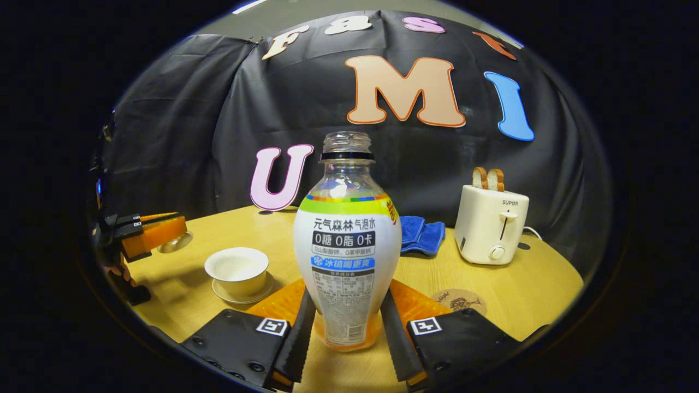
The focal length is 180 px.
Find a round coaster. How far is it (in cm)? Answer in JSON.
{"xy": [460, 299], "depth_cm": 19.2}
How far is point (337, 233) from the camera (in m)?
0.073
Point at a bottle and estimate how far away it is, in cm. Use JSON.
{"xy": [348, 235], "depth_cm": 7.3}
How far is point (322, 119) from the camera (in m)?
0.598
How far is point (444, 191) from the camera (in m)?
0.518
